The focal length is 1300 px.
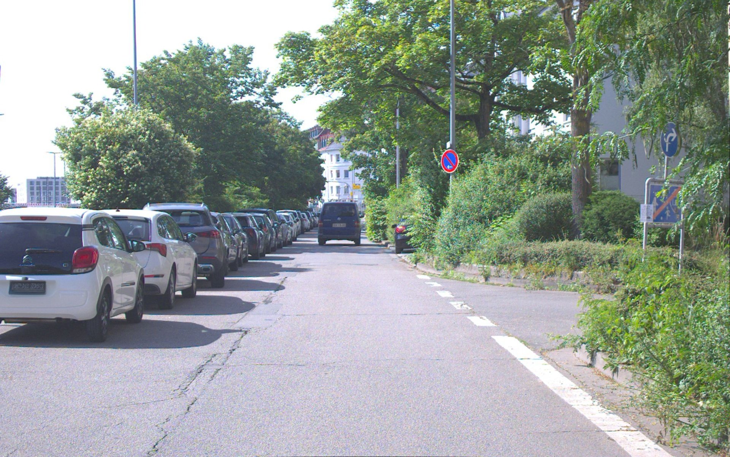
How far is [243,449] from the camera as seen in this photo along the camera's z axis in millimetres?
8214

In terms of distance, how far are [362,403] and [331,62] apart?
26.4m

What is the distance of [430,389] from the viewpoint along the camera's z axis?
36.4ft

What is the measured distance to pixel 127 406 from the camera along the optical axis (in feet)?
32.8

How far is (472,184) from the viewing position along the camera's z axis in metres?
32.6

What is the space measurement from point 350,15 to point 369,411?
100 feet

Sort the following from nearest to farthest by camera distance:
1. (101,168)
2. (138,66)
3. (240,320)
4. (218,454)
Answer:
(218,454), (240,320), (101,168), (138,66)

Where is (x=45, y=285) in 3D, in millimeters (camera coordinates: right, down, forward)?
(-3448, 660, 14144)

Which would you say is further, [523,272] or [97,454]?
[523,272]

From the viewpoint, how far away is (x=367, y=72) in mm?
35086

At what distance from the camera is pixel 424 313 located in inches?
758

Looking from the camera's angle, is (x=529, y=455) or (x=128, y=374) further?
(x=128, y=374)

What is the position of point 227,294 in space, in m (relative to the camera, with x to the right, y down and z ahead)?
(-2.40, 1.23, 23.04)

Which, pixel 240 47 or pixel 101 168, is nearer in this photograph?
pixel 101 168

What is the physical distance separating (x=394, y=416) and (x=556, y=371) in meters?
2.93

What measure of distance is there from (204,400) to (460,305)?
34.8 ft

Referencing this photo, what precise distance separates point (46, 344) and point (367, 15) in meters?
24.5

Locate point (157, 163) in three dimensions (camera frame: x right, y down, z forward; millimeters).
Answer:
(-5177, -1501, 32841)

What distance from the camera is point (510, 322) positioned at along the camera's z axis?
690 inches

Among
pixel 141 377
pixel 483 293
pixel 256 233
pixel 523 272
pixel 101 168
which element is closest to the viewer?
pixel 141 377

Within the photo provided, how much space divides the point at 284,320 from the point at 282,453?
9.84 m

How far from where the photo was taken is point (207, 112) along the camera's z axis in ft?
163

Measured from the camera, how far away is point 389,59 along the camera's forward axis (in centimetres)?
3616
